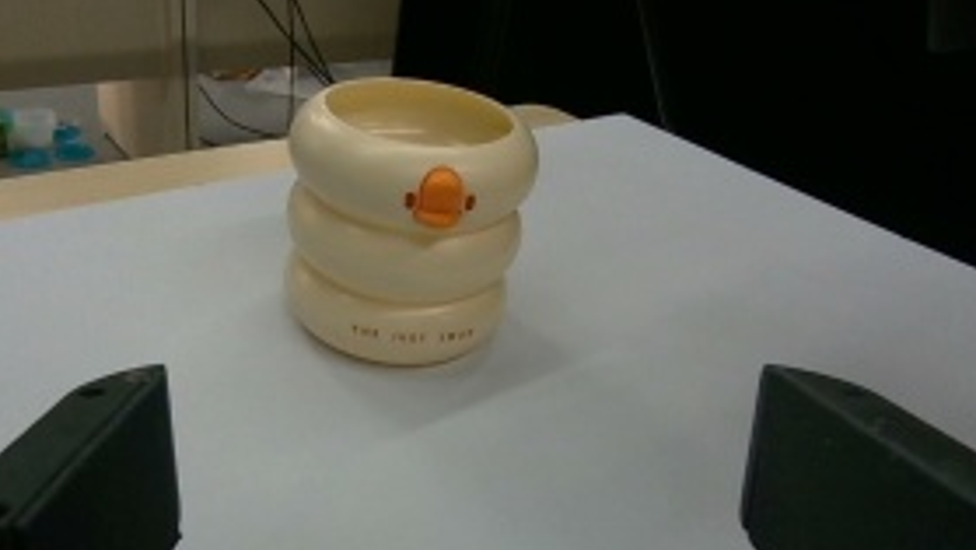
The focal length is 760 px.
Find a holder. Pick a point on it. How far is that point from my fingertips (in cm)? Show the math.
Where the fingertips would meet: pixel (471, 397), depth ≈ 11.2 cm
Holder: pixel (411, 225), depth ≈ 28.3 cm
Ahead = object depth - fingertip depth = 28.3 - 11.2 = 17.1 cm
Right of the fingertips ≈ -0.6 cm
Down from the fingertips ≈ -5.4 cm
Total distance = √(ahead² + right² + down²) = √(17.1² + (-0.6)² + (-5.4)²) = 17.9 cm
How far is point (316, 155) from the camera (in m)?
0.287
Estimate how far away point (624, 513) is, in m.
0.279
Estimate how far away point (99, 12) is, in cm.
150.3
